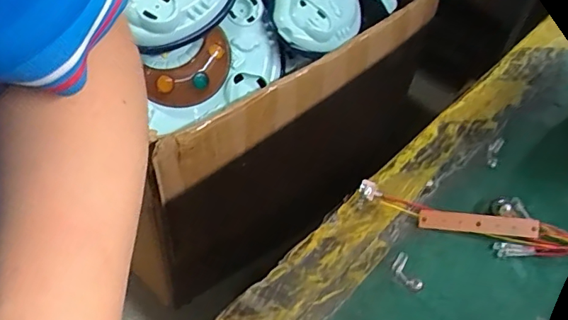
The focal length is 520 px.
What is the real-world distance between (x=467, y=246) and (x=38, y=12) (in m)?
0.29

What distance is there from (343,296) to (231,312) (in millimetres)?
69

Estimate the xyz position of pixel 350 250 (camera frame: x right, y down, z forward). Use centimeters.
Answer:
(4.4, 6.0, 34.0)

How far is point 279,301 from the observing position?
0.32 metres

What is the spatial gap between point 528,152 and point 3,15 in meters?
0.38

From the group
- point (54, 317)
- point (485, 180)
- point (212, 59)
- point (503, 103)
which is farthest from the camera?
point (212, 59)

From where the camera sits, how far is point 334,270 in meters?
0.33

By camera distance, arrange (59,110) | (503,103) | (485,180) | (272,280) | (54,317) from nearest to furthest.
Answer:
(54,317) < (59,110) < (272,280) < (485,180) < (503,103)

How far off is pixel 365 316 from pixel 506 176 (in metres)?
0.17

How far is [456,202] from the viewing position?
1.251 ft

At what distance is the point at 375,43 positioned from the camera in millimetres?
884

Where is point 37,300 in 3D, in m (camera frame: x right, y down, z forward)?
(-0.078, 0.044, 0.164)

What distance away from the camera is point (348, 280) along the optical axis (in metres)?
0.33

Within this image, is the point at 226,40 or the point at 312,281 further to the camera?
the point at 226,40

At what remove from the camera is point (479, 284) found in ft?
1.11

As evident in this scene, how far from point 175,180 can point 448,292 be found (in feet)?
1.57

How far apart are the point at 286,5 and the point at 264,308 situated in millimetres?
599

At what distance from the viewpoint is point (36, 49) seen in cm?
18.6

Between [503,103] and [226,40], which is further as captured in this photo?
[226,40]

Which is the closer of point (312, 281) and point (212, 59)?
point (312, 281)

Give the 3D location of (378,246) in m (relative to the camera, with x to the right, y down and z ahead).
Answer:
(0.063, 0.058, 0.347)

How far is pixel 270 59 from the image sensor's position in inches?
32.73

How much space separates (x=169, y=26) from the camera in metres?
0.73
